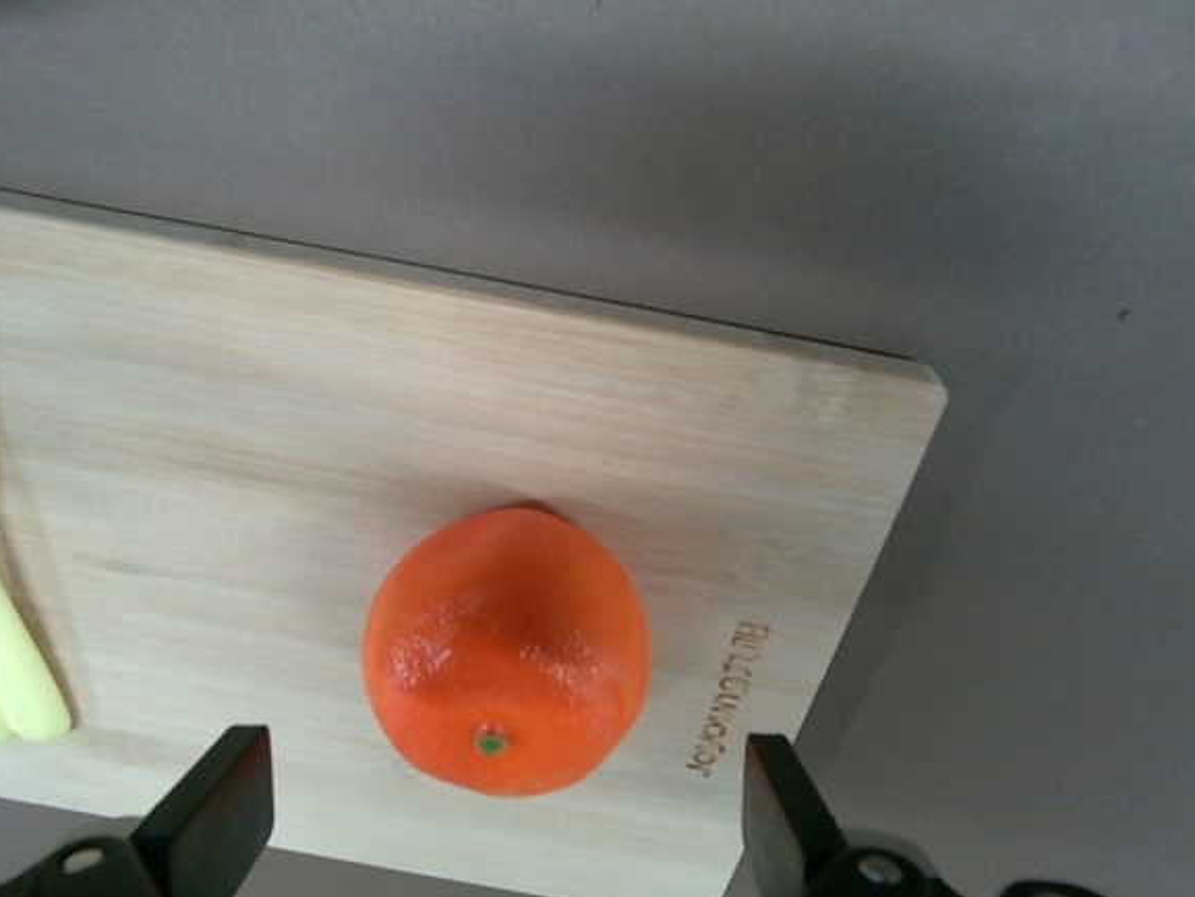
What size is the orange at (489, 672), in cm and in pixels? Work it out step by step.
Physical size ≈ 7.4 cm
Edges: (404, 758), (610, 552)
Size in the image = √((610 − 404)² + (758 − 552)²) = 291 px
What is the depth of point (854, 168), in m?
0.189
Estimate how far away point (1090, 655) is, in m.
0.255
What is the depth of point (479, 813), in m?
0.294
